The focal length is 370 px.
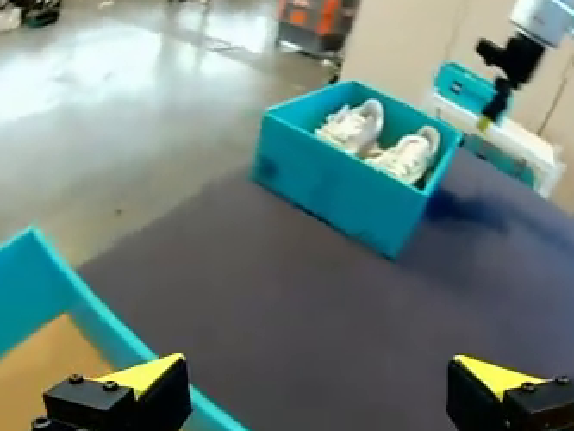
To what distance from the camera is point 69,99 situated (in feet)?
7.986

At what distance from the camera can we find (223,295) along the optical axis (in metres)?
0.472

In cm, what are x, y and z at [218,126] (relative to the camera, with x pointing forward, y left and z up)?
(247.9, 48.9, 62.0)

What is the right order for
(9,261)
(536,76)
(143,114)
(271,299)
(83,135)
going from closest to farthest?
(9,261) < (271,299) < (536,76) < (83,135) < (143,114)

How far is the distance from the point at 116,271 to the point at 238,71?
10.891 feet

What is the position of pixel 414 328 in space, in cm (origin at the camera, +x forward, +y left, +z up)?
(48.8, -18.3, -16.4)

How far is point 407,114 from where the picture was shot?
81.1 cm

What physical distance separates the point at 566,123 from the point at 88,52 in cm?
436.0

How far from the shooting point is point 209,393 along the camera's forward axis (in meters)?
0.363

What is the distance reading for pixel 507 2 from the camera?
5.505 feet

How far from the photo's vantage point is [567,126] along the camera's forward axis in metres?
1.691

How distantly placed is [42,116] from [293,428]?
109.40 inches

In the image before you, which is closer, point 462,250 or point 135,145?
point 462,250

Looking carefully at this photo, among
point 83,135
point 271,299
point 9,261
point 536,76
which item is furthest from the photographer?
point 83,135

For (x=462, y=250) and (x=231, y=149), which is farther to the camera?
(x=231, y=149)

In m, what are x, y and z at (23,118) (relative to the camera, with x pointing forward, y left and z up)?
(2.141, 1.997, 0.731)

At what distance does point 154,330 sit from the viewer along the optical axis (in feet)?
1.343

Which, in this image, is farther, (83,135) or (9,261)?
(83,135)

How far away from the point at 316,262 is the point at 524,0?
1.803 ft

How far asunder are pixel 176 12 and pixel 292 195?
582.6cm

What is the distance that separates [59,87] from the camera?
2.578 metres

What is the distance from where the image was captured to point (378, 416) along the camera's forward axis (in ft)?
1.230

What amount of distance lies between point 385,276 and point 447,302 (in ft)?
0.373
